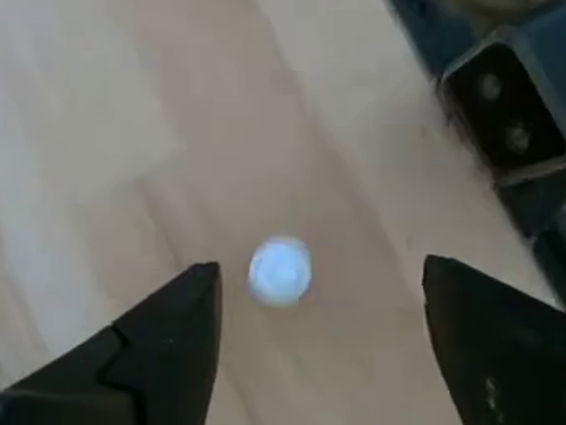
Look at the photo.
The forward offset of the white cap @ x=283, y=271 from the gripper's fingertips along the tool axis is 1.0 inches.
